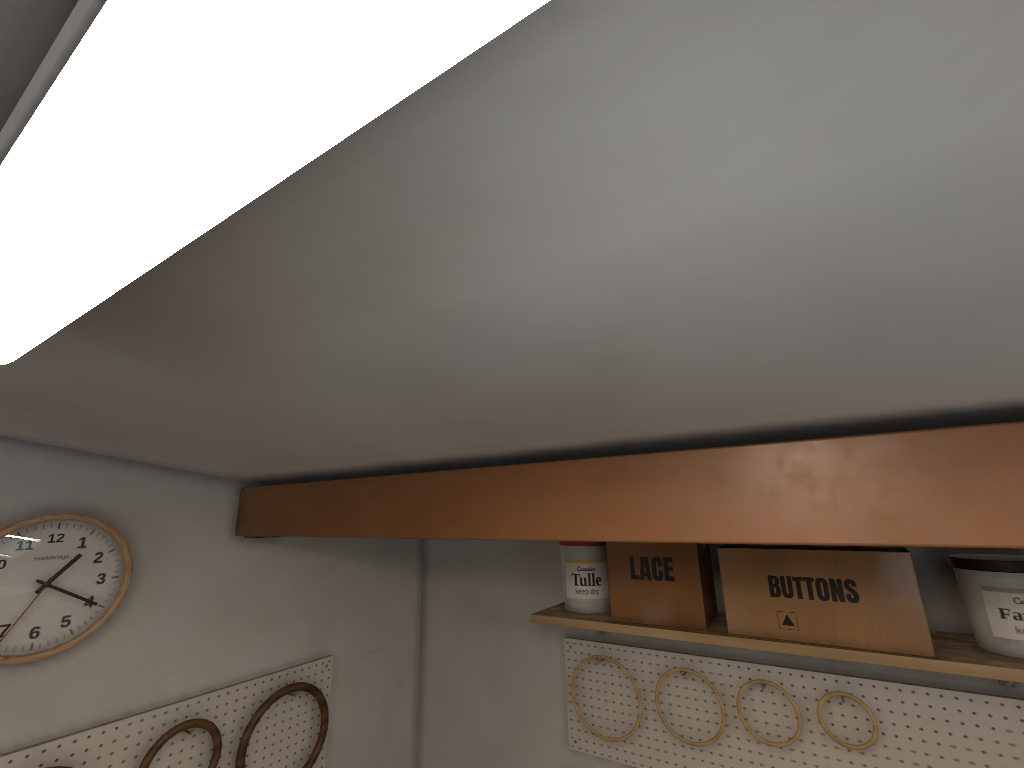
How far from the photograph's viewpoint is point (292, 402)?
2.254ft

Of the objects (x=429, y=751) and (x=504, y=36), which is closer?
(x=504, y=36)

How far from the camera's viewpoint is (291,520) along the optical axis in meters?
1.239

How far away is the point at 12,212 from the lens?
0.220 meters

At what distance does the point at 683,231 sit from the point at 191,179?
0.273 m

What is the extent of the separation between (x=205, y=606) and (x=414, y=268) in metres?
1.393

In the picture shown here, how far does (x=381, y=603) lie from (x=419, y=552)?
0.260 metres

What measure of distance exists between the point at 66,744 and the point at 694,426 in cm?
146.6

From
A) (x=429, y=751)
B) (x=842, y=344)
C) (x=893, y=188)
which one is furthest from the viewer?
(x=429, y=751)

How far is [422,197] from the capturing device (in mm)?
292

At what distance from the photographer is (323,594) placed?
62.29 inches

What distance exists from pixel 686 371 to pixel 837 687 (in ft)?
3.887

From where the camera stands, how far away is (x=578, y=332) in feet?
1.451

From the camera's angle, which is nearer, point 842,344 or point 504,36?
point 504,36

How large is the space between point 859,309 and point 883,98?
0.210 metres

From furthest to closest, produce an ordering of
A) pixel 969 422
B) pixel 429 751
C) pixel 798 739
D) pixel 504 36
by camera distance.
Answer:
pixel 429 751
pixel 798 739
pixel 969 422
pixel 504 36

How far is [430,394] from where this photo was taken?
62.3 centimetres

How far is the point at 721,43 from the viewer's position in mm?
200

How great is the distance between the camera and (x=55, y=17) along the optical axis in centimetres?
20.5

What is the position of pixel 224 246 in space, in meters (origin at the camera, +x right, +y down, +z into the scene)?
(-0.216, -0.103, 0.350)

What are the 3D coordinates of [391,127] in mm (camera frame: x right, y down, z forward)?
(-64, -136, 247)

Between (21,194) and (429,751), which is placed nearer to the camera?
(21,194)

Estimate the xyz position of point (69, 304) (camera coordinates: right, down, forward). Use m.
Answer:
(-0.290, -0.052, 0.304)
